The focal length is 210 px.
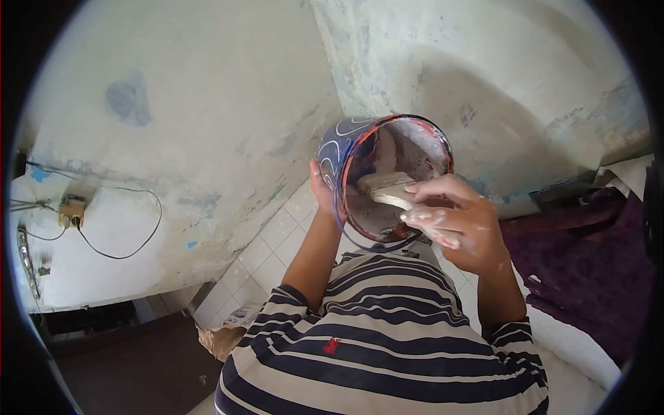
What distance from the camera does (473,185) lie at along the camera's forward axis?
66.7 cm

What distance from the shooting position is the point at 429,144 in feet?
0.867

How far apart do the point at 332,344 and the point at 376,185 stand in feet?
0.683

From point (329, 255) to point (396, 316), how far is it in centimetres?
19.2

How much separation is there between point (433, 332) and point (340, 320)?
126mm

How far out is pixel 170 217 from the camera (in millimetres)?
700

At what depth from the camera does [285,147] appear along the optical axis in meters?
1.076

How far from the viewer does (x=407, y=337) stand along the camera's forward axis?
0.212 meters

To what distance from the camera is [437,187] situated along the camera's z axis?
0.195 m

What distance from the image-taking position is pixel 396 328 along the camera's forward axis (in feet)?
0.768

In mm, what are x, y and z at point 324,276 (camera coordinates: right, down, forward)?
(-24, 125, 418)

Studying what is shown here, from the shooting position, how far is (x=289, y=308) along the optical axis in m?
0.344

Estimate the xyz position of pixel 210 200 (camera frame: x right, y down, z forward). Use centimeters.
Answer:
(-59.5, -6.6, 88.6)

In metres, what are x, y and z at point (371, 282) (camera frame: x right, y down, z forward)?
(0.066, 0.126, 0.376)

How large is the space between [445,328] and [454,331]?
0.047ft

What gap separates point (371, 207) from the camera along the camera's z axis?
1.160 ft

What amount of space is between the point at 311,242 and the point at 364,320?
193 millimetres

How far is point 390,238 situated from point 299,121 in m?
0.896
